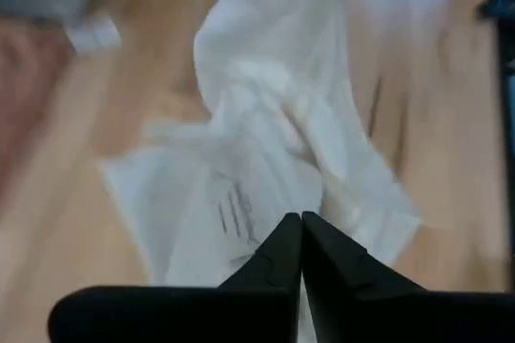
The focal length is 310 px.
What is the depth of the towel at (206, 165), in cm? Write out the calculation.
Actual size ≈ 25.2 cm
Endpoints: (114, 196), (358, 115)
Size in the image = √((358 − 114)² + (196 − 115)²) = 257 px
Distance = focal length × actual size / size in the image = 310 × 25.2 / 257 = 30.4 cm
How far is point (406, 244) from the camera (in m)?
0.275
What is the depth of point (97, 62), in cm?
33.1
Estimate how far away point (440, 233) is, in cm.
28.0
